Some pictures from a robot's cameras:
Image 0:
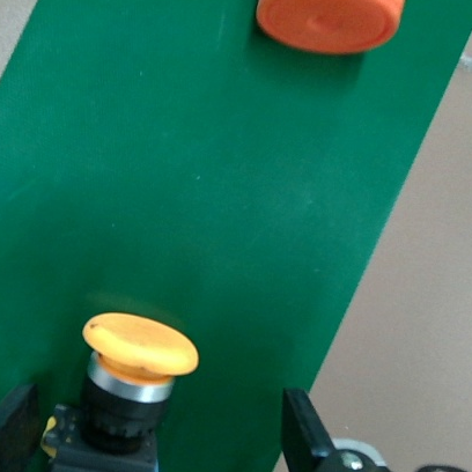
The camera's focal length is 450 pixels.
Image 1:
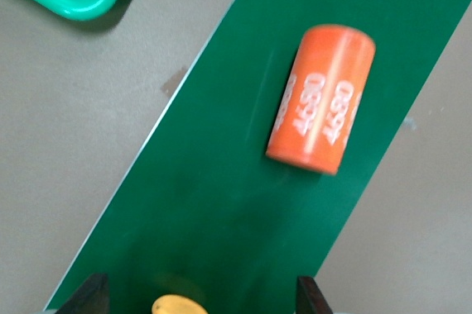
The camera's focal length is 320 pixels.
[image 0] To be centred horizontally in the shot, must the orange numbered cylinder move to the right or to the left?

left

